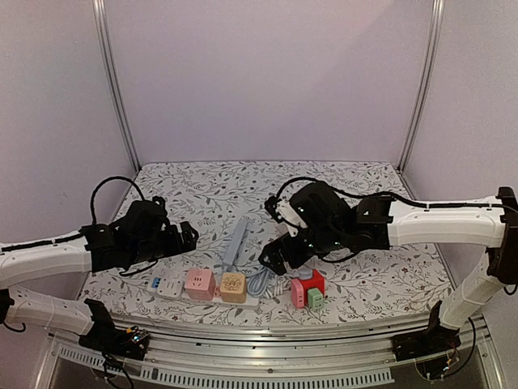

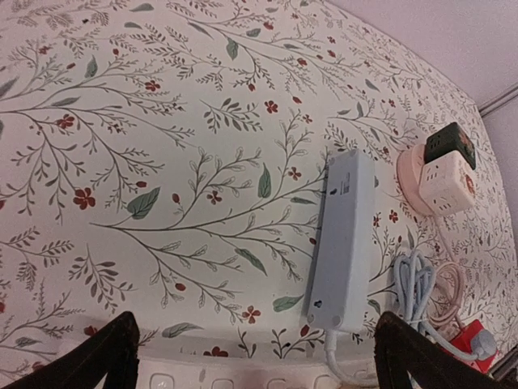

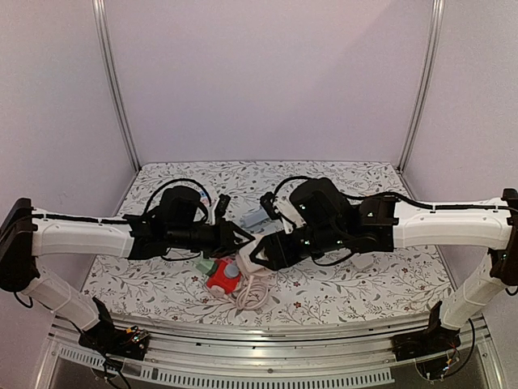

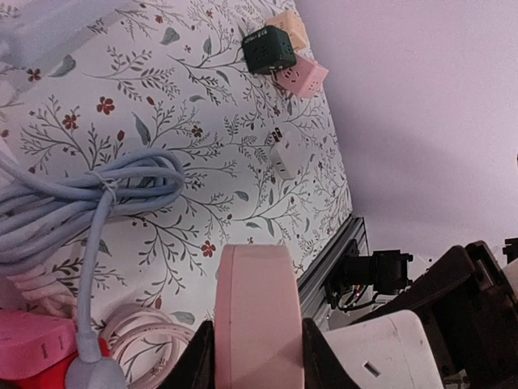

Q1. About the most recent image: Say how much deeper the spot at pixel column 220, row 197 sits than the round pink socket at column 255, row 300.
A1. 216 millimetres.

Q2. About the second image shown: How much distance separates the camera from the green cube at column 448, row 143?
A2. 292 millimetres.

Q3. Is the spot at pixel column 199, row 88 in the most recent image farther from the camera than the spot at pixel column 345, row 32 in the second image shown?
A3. No.

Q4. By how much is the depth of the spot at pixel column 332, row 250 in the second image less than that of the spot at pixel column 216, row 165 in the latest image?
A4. 73 millimetres.

